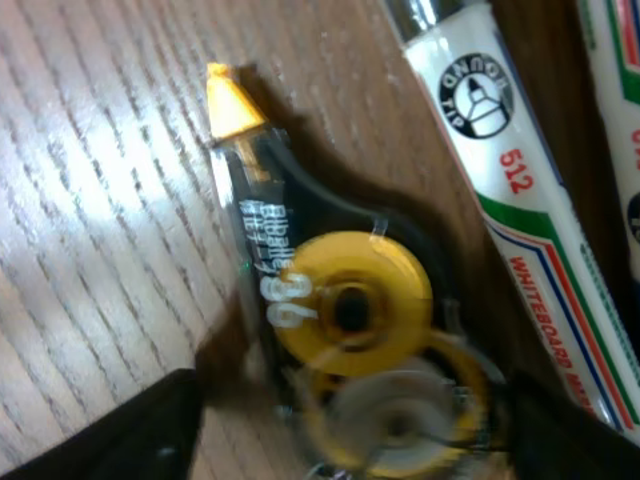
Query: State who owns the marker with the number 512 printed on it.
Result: I can't tell from the photo who owns that marker.
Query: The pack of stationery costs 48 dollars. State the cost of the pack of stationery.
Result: The pack of stationery costs 48 dollars.
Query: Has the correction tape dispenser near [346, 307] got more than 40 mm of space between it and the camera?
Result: yep
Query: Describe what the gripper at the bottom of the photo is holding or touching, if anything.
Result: The gripper's dark fingers are on either side of the black and yellow correction tape dispenser, but it's unclear whether they are touching it.
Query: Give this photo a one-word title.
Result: Stationery
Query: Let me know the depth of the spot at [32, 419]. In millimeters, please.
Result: 105 mm
